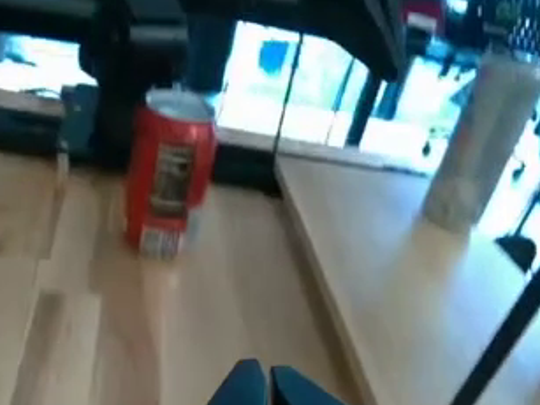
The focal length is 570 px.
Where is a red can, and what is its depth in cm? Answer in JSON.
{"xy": [173, 145], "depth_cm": 41.5}
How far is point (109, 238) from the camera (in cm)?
49.0
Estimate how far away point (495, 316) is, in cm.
43.1
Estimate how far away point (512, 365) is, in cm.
38.5
